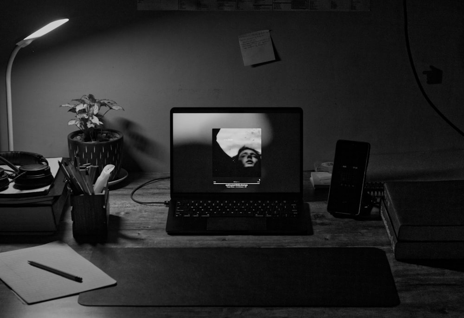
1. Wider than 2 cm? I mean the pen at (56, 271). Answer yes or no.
No
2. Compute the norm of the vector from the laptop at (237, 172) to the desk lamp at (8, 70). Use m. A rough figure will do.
About 0.62 m
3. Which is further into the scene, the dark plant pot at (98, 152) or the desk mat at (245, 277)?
The dark plant pot
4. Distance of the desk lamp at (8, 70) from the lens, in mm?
About 1974 mm
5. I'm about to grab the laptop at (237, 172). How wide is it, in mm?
About 300 mm
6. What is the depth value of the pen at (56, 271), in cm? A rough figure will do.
About 159 cm
